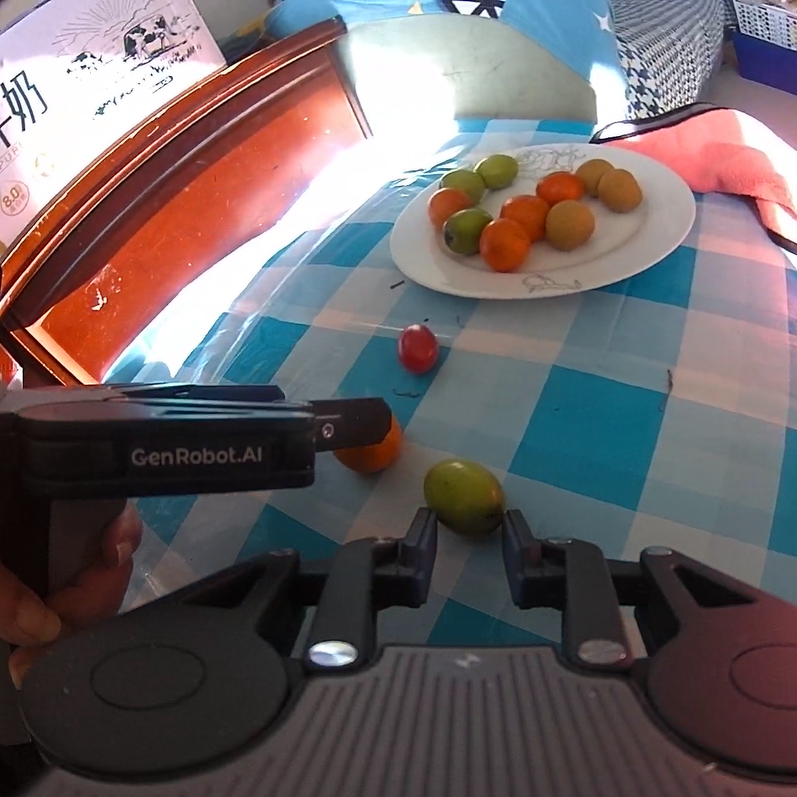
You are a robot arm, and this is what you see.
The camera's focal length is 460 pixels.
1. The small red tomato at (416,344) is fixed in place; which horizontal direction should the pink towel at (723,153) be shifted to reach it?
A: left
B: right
A
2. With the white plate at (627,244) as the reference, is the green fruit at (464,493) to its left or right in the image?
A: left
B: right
A
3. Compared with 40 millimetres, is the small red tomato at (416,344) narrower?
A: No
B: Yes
B
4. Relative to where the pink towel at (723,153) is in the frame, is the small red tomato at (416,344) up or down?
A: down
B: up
A
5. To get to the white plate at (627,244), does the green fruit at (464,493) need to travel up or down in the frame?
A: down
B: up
B
